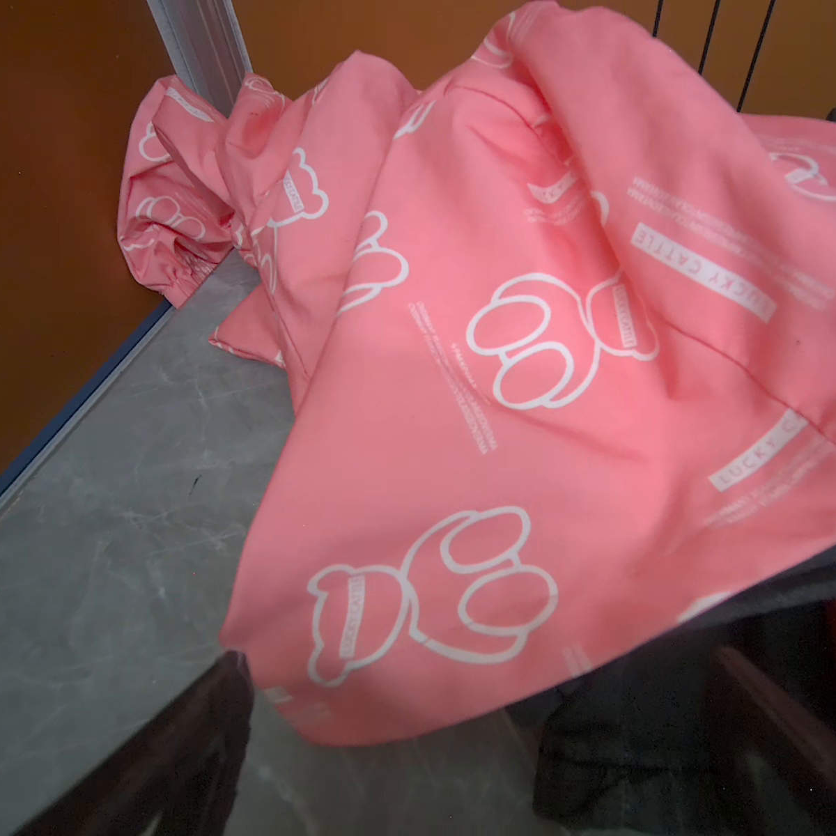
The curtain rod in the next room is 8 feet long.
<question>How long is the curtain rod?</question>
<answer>The curtain rod is 8 feet long.</answer>
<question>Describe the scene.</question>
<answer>A crumpled pink cloth printed with white bear outlines lies over a grey, marble-look floor. Dark fabric sits beneath it at the lower right, and orange-brown panels stand behind. Two dark, blurry gripper fingers show at the bottom corners.</answer>
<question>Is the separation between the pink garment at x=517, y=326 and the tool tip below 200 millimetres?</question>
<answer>yes</answer>
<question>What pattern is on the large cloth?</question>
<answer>It has white outlined bears and labels reading "LUCKY CATTLE".</answer>
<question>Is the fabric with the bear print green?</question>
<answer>No, the fabric with the bear print is pink.</answer>
